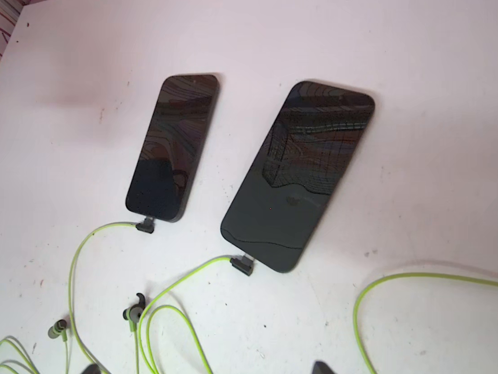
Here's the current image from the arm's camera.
The estimated width of the phone near (302, 159) is 7.1 cm.
Measured from the camera, the phone near (302, 159) is 25.3 cm away.
Lengthwise, the phone near (302, 159) comes in at around 15.1 cm.
